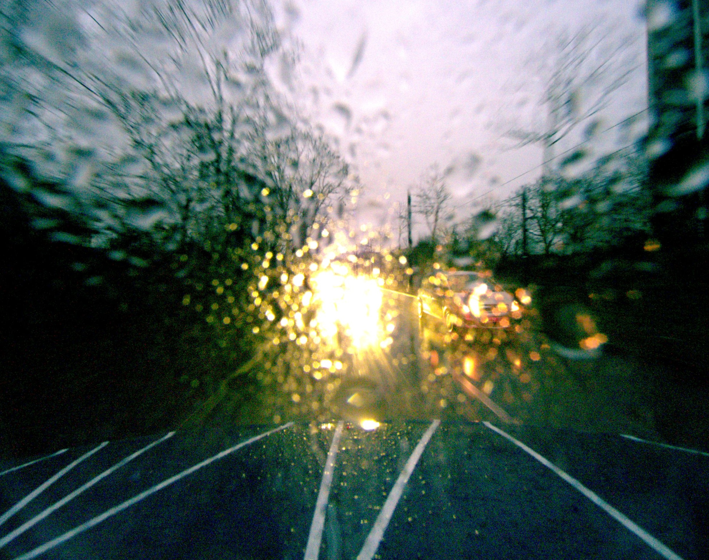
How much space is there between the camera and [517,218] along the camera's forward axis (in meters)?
37.2

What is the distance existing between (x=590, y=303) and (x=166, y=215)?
18203 mm

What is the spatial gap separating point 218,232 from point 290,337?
11.1m

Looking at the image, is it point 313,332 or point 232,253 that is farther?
point 232,253

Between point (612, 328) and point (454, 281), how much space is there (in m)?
4.10

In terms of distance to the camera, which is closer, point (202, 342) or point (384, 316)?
point (202, 342)

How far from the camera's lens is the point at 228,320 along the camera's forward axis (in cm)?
782

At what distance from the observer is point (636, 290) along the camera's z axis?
23.0 metres

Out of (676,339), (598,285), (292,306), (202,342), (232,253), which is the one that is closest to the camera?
(202,342)

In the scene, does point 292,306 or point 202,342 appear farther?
point 292,306

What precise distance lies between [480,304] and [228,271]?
1158 cm

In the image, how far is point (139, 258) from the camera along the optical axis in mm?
8619

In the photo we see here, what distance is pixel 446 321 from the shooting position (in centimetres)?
775

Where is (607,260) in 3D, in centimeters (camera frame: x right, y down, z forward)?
(2705, -211, 3155)

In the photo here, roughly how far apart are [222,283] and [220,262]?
13.8ft

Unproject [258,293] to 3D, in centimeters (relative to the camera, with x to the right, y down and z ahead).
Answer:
(-451, 63, 1306)

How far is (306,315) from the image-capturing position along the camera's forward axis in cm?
1229

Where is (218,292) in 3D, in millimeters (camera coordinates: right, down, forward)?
(-4963, 465, 10117)

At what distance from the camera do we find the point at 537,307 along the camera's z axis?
1222 cm

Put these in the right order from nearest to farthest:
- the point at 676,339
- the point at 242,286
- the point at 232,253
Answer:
the point at 676,339 < the point at 242,286 < the point at 232,253

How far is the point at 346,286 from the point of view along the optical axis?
16.4 metres

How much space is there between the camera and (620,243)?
32231mm

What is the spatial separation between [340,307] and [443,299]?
29.3 feet
